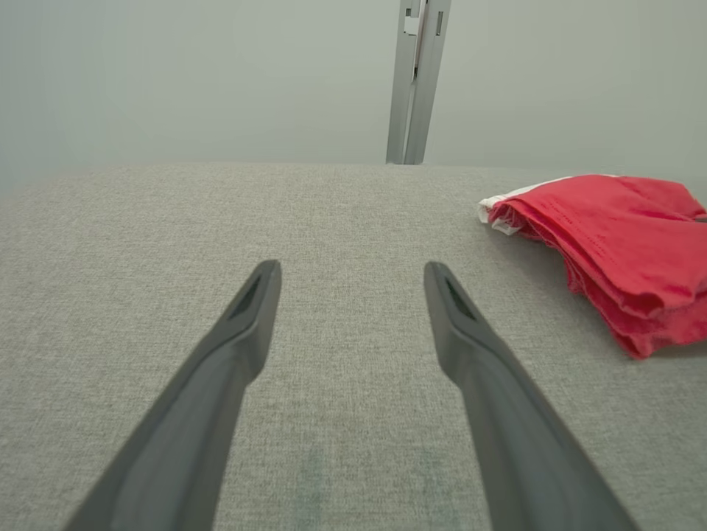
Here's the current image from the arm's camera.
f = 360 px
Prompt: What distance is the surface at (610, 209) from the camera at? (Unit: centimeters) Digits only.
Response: 21.7

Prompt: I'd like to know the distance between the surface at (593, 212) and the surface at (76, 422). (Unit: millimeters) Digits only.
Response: 299

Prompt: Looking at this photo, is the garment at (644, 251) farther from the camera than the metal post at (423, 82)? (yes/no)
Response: No.

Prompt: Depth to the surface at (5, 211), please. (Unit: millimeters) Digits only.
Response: 313

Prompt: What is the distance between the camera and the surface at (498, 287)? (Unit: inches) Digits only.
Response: 9.3

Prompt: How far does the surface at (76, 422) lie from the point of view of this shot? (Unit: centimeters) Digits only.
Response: 16.1

